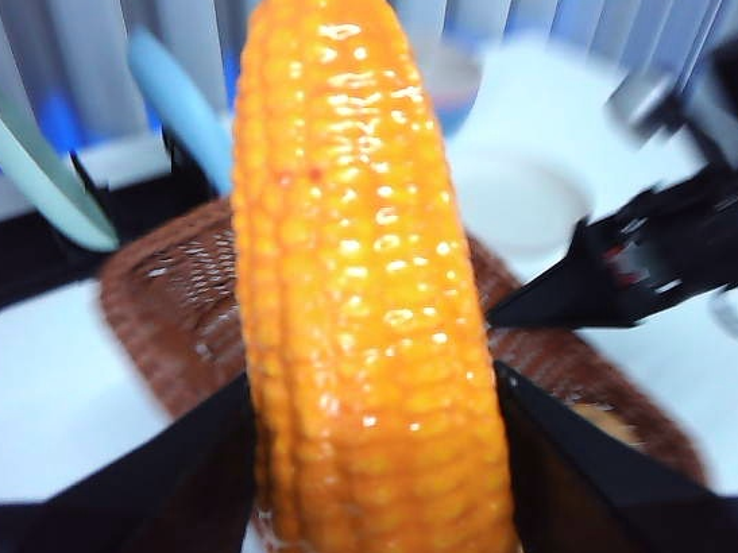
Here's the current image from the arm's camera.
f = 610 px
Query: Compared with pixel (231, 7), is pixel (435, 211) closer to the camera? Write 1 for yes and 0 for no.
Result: 1
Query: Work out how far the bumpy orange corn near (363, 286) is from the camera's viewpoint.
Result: roughly 97 mm
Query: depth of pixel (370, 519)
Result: roughly 96 mm
